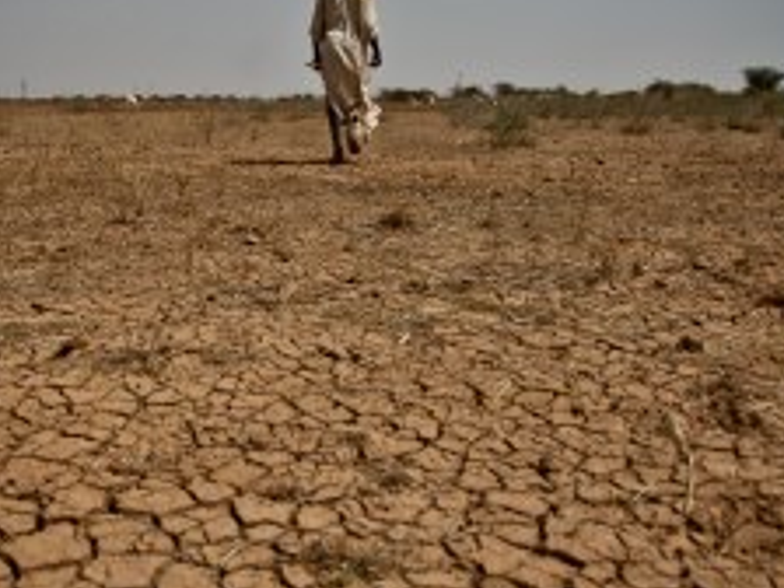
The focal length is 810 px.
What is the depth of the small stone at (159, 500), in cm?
202.0
